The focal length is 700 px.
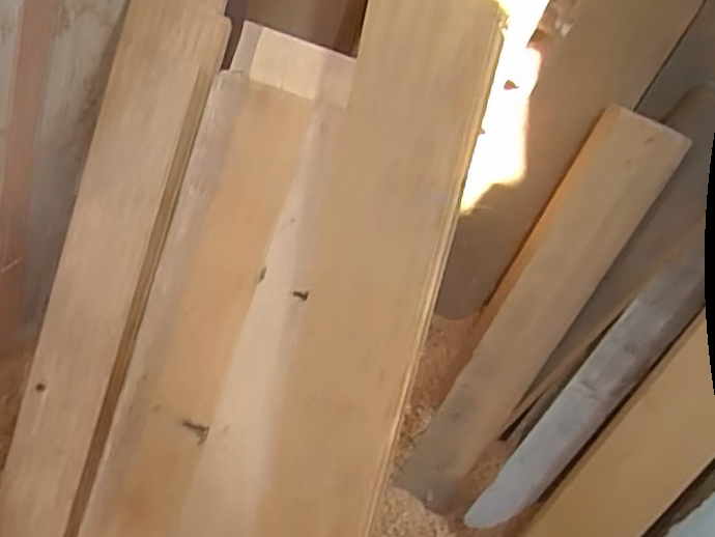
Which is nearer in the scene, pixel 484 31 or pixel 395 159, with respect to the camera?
pixel 484 31

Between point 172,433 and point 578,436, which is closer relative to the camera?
point 172,433

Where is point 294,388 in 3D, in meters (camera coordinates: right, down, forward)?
(-0.061, 0.116, 0.677)

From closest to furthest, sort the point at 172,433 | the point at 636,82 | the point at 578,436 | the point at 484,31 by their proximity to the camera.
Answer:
1. the point at 484,31
2. the point at 172,433
3. the point at 636,82
4. the point at 578,436

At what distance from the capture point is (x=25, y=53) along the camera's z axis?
2.339 ft

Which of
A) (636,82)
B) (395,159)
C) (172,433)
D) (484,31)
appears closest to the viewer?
(484,31)

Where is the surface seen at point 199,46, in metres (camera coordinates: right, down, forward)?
(-0.162, -0.228, 0.713)

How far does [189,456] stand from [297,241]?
254 millimetres

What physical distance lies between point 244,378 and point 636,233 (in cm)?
50.7

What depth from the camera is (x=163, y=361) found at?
71.0cm

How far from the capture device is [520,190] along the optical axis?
2.790 feet

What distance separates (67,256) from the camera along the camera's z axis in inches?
30.24

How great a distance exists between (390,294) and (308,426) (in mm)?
157

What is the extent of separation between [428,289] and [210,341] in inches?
9.42

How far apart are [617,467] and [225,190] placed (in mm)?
606

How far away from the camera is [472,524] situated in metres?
1.040

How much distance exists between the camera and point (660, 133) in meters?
0.772

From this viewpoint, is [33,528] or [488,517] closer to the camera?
[33,528]

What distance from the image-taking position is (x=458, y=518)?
103.8cm

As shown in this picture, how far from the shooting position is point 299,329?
0.687 meters

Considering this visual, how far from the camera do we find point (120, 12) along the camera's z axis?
70.5cm

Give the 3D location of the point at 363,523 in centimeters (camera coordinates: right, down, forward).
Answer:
(0.5, 23.7, 64.9)

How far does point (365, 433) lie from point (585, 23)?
1.620ft
